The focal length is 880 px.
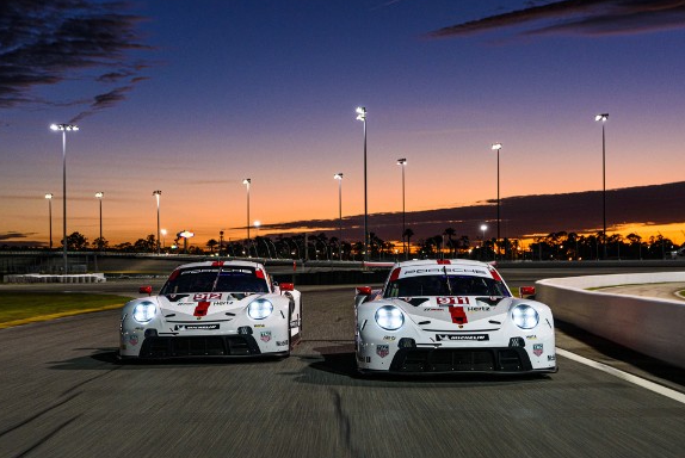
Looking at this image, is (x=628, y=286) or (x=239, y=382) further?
(x=628, y=286)

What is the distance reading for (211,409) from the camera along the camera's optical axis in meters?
7.50

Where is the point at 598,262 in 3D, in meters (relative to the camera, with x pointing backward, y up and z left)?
(-72.54, -2.82, -21.19)

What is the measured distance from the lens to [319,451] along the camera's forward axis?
5.83m

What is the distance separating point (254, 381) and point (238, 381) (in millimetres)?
179

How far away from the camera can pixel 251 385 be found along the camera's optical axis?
29.2 ft

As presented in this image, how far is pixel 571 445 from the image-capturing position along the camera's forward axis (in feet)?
19.5

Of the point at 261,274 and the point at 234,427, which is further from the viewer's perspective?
the point at 261,274

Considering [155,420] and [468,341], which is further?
[468,341]

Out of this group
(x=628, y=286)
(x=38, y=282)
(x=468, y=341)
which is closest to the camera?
(x=468, y=341)

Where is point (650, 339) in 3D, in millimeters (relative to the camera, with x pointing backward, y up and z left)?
(-11469, -1446, -4039)

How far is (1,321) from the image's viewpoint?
20.4m

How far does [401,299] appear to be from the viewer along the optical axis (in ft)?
31.1

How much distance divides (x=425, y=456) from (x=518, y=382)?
11.6 ft

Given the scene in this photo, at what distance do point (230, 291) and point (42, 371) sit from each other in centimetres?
249

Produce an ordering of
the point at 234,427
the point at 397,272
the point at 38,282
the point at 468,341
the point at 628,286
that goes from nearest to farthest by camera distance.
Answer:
1. the point at 234,427
2. the point at 468,341
3. the point at 397,272
4. the point at 628,286
5. the point at 38,282

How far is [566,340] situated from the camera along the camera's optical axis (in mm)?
13768

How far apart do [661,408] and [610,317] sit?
6.69 meters

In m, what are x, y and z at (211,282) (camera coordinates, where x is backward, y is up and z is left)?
(-12.13, -0.73, 1.81)

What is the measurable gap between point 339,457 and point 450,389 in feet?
10.1

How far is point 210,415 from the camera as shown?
7209 millimetres

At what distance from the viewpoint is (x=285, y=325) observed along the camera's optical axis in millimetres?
10668

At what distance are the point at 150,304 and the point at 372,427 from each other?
15.0 feet
